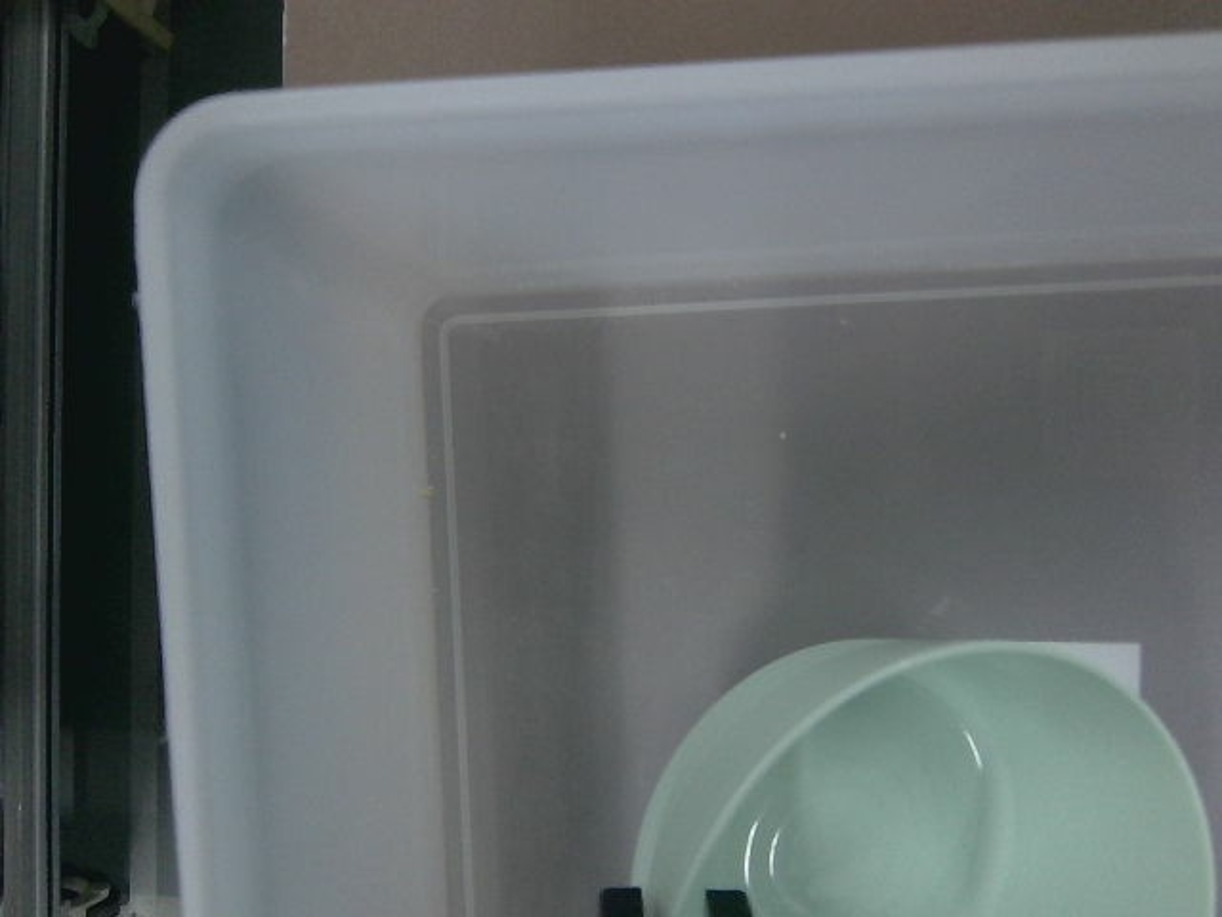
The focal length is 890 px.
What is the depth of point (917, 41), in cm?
20.8
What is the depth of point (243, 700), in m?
0.14
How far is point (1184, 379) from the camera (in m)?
0.21
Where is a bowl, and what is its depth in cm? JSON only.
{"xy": [871, 778], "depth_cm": 20.8}
